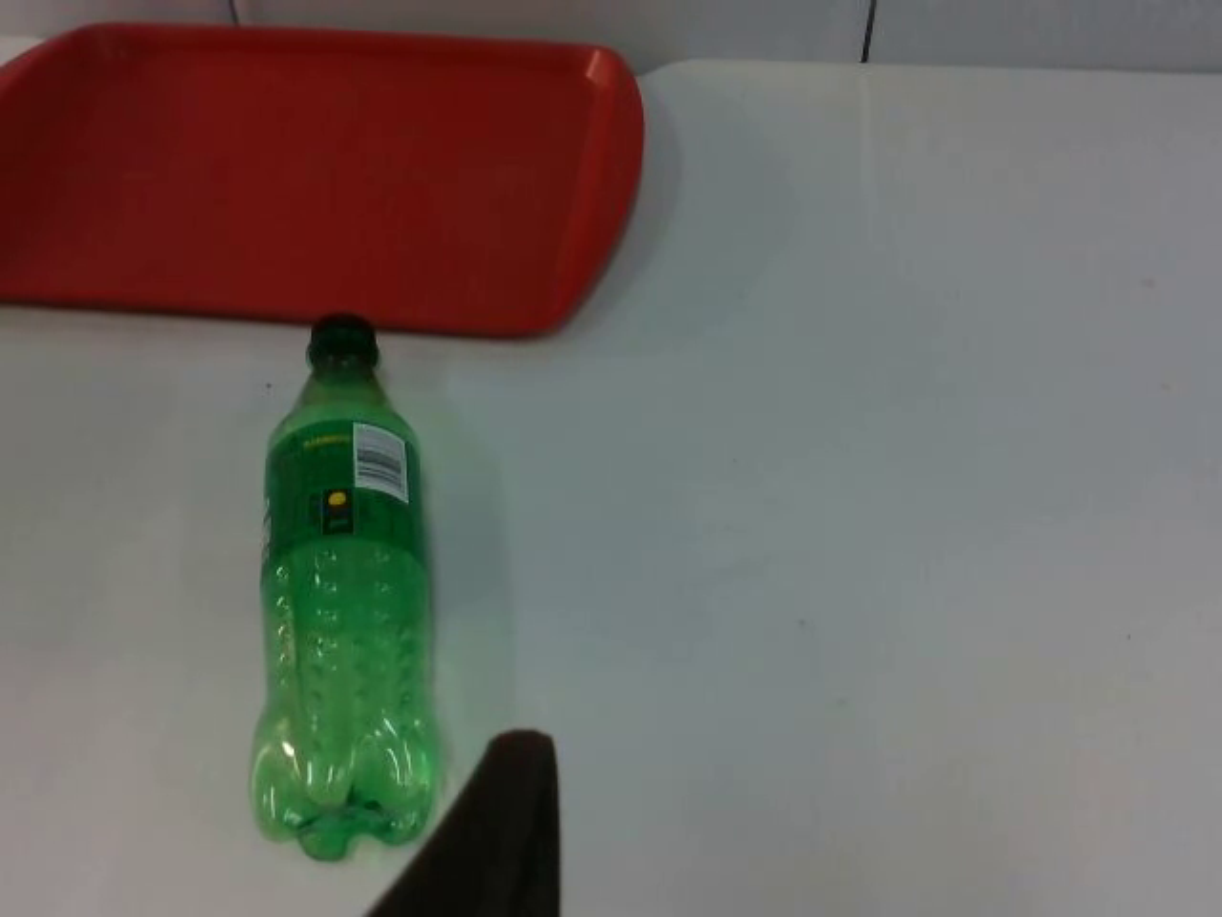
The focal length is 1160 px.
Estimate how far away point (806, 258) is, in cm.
61.2
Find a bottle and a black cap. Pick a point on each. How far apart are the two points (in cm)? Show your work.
Bottle: pixel (346, 763), depth ≈ 38.6 cm
Black cap: pixel (340, 335), depth ≈ 51.6 cm
Gap in the image plane ≈ 16.2 cm
Depth gap = 51.6 − 38.6 = 13.0 cm
Total distance = √(gap in the image plane² + depth gap²) = √(16.2² + 13.0²) = 20.8 cm
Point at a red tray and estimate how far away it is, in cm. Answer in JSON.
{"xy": [422, 182], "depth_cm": 65.3}
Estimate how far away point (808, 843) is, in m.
0.407
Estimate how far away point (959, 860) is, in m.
0.402
